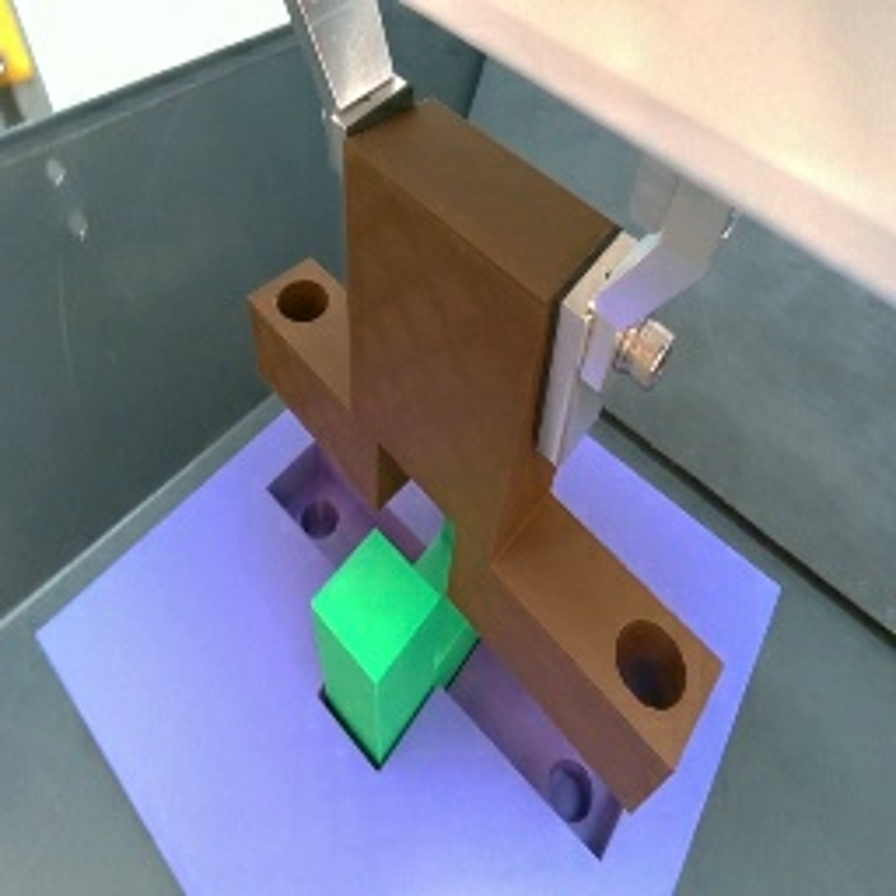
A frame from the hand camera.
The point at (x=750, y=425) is 0.036 m above the tabletop.
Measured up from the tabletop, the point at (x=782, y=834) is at 0.000 m.
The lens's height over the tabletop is 0.266 m.
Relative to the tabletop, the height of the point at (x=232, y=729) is 0.053 m.
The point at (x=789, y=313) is 0.077 m above the tabletop.
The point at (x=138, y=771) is 0.054 m above the tabletop.
